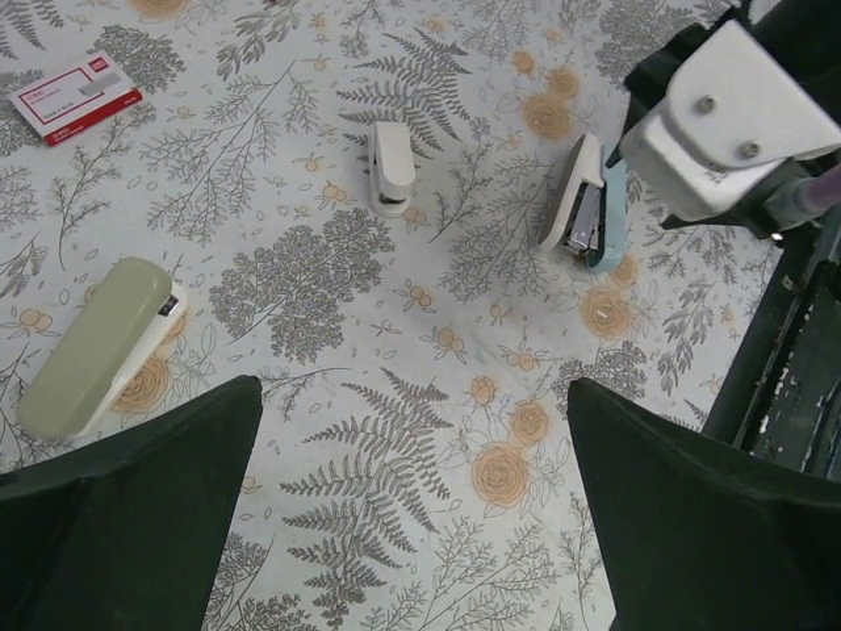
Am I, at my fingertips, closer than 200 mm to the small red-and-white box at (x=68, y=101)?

No.

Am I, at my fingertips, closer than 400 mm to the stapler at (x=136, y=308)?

Yes.

